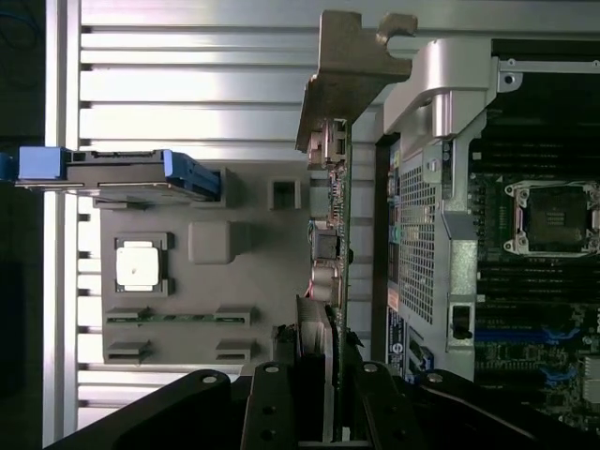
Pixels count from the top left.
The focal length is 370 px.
Prompt: What depth would a depth sensor at the camera report for point (522, 195)?
Response: 35.8 centimeters

Prompt: What depth would a depth sensor at the camera report for point (373, 118)?
Response: 38.2 centimeters

Prompt: Is point (526, 72) less than 50 centimeters out from the lens?
Response: Yes

Prompt: Which of these is closer to the viewer: point (175, 281) or point (323, 59)?
Response: Point (323, 59)

Prompt: Tell me the distance between the camera and point (436, 128).
Response: 22.7 centimeters

Prompt: In this picture, how far from the camera is point (63, 85)?
Response: 39.1 centimeters

